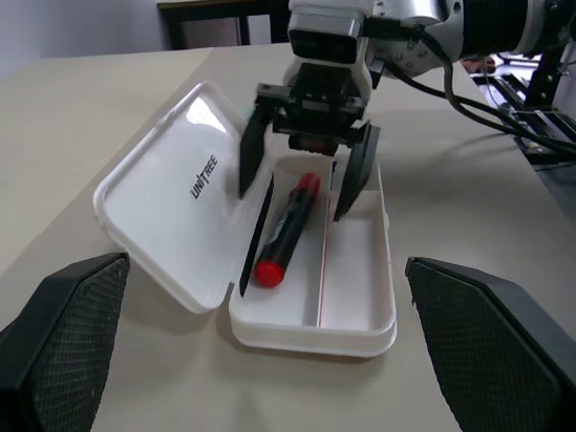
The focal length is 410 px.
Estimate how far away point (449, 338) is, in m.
0.08
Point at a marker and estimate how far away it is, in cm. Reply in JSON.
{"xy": [277, 252], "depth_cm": 25.2}
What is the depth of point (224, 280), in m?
0.24
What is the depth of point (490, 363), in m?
0.07
